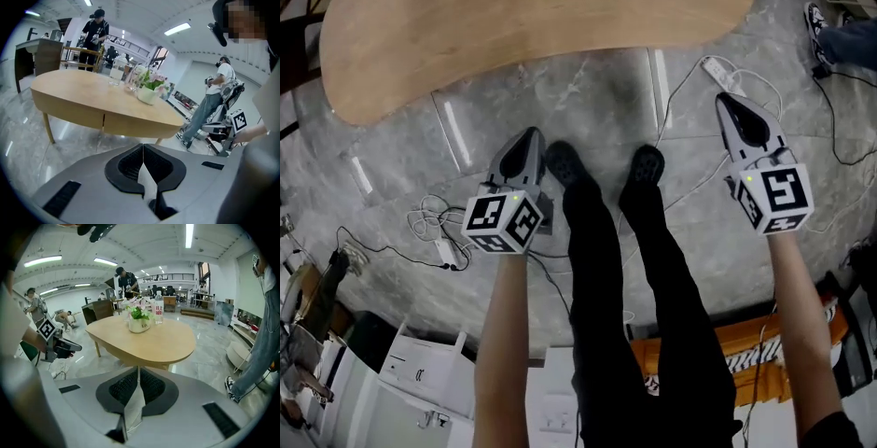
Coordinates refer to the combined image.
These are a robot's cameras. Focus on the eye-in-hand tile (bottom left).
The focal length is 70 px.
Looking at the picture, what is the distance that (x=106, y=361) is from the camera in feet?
2.443

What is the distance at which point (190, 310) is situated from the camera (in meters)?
2.380

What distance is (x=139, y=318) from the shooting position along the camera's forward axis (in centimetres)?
33.4

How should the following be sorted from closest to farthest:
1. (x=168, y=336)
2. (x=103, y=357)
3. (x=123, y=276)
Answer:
(x=168, y=336) → (x=103, y=357) → (x=123, y=276)

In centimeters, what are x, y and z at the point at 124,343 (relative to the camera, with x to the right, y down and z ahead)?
(-7.0, 4.1, 28.4)

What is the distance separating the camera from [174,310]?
2928mm

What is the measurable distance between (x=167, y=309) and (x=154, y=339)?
3308 mm

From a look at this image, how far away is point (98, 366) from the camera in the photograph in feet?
2.223

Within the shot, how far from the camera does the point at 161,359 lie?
19.7cm

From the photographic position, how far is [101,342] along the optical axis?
1.243 ft

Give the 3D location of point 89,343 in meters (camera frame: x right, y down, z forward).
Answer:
(-0.999, 0.188, 1.127)

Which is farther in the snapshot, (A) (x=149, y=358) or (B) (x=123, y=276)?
(B) (x=123, y=276)

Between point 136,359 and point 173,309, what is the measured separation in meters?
3.403

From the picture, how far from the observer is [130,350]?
247 mm

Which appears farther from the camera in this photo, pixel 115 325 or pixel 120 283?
pixel 120 283

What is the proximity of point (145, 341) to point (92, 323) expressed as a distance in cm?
70.5

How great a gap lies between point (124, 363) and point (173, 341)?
0.625 m
